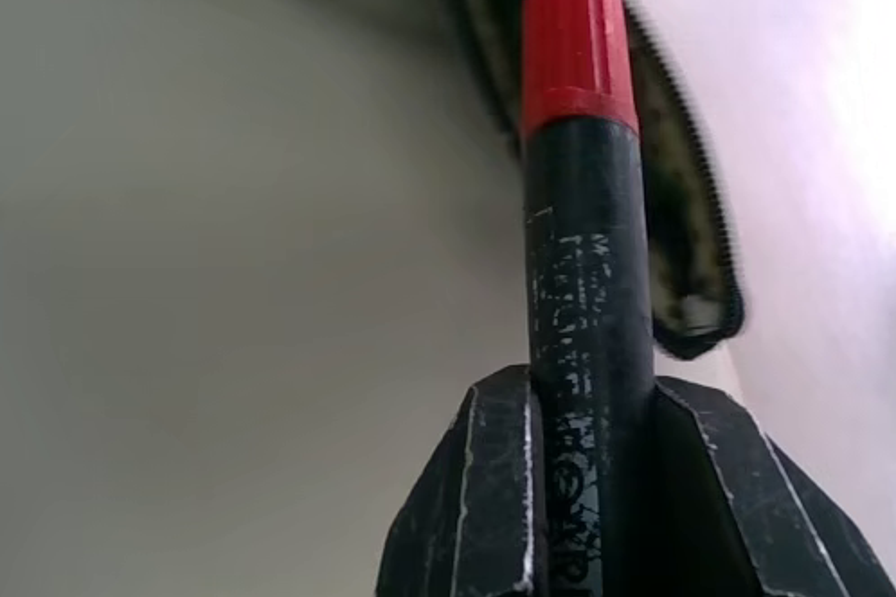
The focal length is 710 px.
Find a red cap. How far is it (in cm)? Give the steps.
Pixel: (576, 69)
Edge pixels: (524, 52), (626, 47)
Size in pixels = sqrt((626 - 524)**2 + (52 - 47)**2) = 102 px
Actual size ~ 1.6 cm
Distance from the camera = focal length * actual size / size in pixels = 710 * 1.6 / 102 = 11.1 cm
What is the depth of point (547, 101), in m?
0.103
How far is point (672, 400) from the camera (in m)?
0.086
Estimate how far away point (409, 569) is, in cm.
5.9
